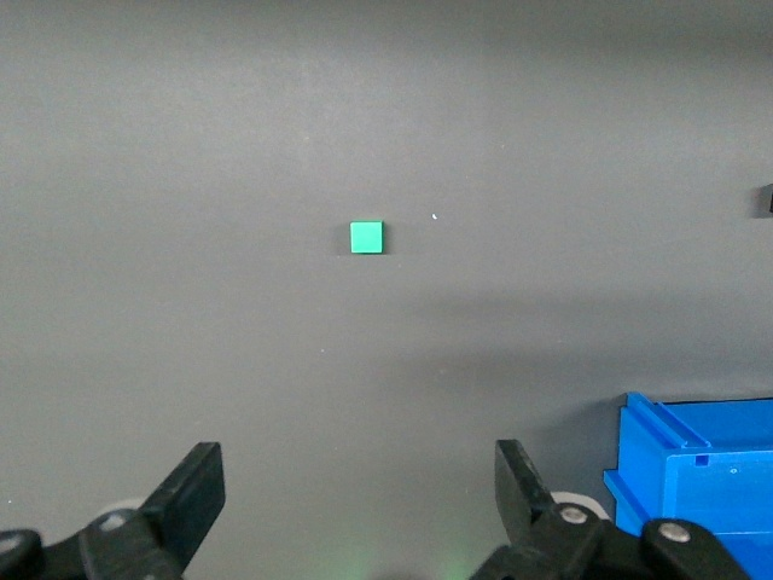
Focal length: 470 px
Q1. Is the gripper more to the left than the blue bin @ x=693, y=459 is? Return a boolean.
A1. true

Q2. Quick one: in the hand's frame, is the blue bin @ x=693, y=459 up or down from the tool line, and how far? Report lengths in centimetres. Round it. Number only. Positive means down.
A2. 13

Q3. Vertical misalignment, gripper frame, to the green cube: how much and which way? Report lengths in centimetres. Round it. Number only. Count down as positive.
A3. -10

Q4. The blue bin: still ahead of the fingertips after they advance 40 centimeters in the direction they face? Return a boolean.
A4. false

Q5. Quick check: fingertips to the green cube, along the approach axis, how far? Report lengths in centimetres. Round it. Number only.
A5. 39

